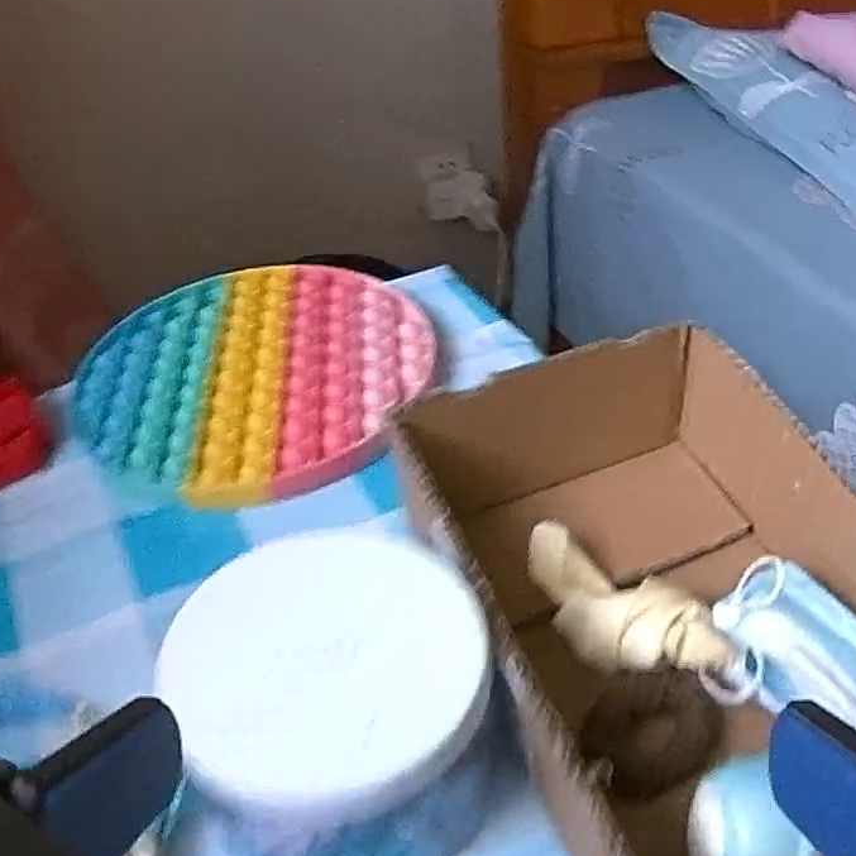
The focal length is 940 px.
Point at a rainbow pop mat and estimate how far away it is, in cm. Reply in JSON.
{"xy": [253, 397], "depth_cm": 46.7}
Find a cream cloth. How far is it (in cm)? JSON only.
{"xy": [620, 612], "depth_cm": 33.0}
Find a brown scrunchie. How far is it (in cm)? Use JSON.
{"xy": [645, 732], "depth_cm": 31.1}
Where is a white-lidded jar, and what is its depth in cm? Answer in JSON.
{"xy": [323, 669], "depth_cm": 26.6}
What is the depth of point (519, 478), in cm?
39.7
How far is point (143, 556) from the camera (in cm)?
40.2
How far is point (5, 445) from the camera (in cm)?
44.0
